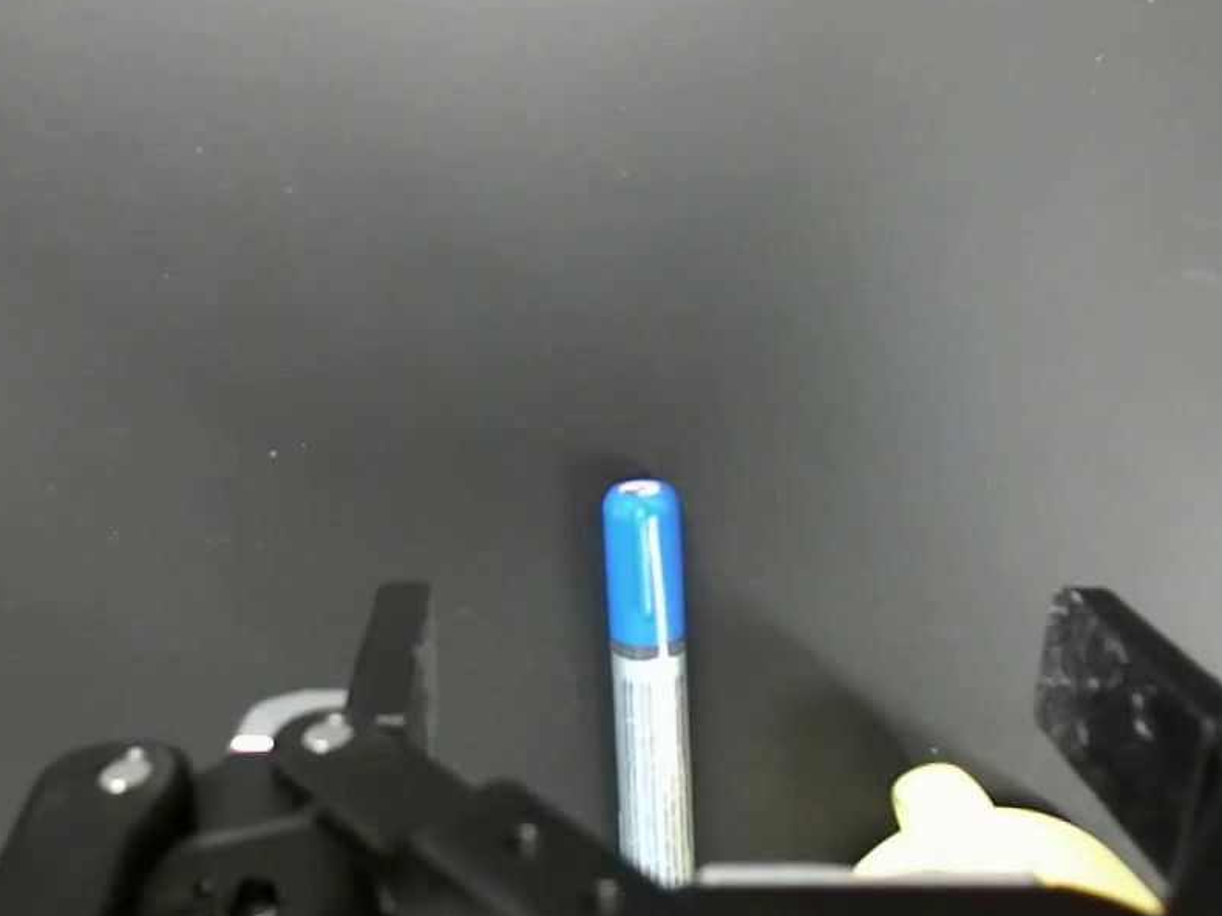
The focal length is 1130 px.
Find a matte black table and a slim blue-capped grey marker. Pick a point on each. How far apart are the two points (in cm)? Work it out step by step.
Matte black table: at (2, 320), depth ≈ 25.9 cm
Slim blue-capped grey marker: at (648, 674), depth ≈ 27.0 cm
Gap in the image plane ≈ 17.0 cm
Depth gap = 27.0 − 25.9 = 1.1 cm
Straight-line distance = √(gap in the image plane² + depth gap²) = √(17.0² + 1.1²) = 17.0 cm
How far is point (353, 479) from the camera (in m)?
0.271
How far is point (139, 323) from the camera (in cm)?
26.0
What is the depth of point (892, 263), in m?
0.255
